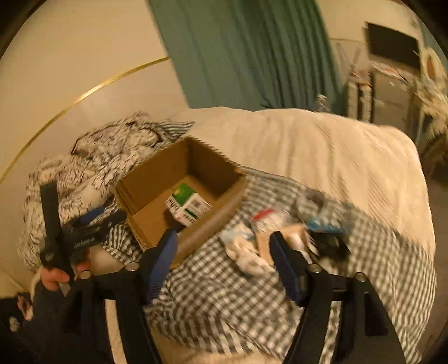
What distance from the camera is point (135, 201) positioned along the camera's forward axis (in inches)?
17.89

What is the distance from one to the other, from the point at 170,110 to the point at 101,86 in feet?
1.769

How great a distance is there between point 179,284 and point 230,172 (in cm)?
28.4

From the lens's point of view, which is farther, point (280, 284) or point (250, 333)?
point (280, 284)

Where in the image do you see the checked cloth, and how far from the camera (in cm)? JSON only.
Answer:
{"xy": [280, 294], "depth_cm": 27.2}

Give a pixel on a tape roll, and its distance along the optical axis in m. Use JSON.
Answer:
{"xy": [311, 202], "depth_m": 0.403}

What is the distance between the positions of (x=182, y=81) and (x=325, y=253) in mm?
1358

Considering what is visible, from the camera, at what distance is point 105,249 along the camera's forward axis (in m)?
0.392

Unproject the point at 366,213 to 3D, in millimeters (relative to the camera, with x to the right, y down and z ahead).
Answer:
(333, 59, 302)

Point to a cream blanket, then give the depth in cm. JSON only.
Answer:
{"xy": [322, 149], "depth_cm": 47.8}

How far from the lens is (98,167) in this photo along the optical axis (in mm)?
475

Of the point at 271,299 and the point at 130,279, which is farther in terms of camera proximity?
the point at 271,299

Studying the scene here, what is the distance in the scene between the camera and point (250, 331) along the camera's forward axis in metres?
0.203

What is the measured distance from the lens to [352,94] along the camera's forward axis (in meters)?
1.214

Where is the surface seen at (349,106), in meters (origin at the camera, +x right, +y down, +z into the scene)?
(1.334, -0.859, 1.326)

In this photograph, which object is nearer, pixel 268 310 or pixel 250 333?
pixel 250 333

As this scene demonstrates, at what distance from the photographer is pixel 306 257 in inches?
11.53

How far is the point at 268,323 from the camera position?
22.1 centimetres

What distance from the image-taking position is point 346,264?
260mm

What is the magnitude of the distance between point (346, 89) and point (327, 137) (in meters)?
1.814

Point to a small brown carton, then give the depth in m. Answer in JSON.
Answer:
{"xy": [291, 238], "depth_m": 0.309}

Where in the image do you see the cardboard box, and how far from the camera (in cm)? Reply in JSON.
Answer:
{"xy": [157, 174], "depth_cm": 46.9}
